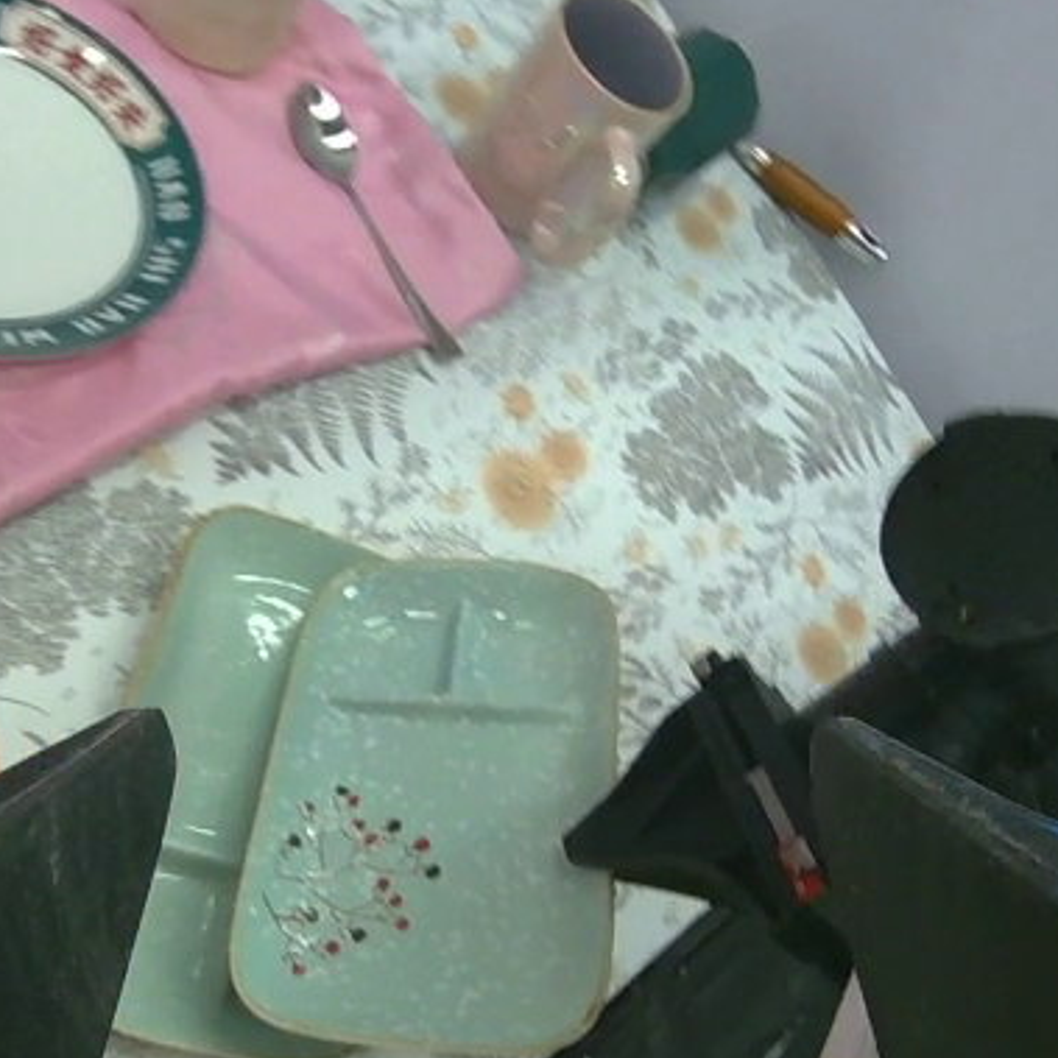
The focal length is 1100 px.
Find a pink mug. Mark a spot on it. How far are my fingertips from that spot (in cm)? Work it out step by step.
Where the fingertips would meet: at (487, 737), depth ≈ 14.9 cm
Pink mug: at (604, 79), depth ≈ 58.6 cm
Forward = object depth − fingertip depth = 58.6 − 14.9 = 43.7 cm
Right of the fingertips ≈ 5.9 cm
Down from the fingertips ≈ -30.0 cm
Distance = √(forward² + right² + down²) = √(43.7² + 5.9² + (-30.0)²) = 53.3 cm
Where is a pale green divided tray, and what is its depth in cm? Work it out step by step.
Position in the image: (417, 914)
Edge pixels: (417, 1049), (436, 561)
Apparent size = √((436 − 417)² + (1049 − 561)²) = 488 px
Physical size ≈ 19.1 cm
Distance from the camera = focal length × physical size / apparent size = 1100 × 19.1 / 488 = 43.1 cm
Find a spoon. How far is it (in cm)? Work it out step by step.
Position in the image: (325, 135)
Edge pixels: (297, 86), (447, 357)
Apparent size = √((447 − 297)² + (357 − 86)²) = 310 px
Physical size ≈ 16.5 cm
Distance from the camera = focal length × physical size / apparent size = 1100 × 16.5 / 310 = 58.5 cm
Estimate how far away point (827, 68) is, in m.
0.795
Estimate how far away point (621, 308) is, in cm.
67.8
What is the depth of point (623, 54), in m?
0.591
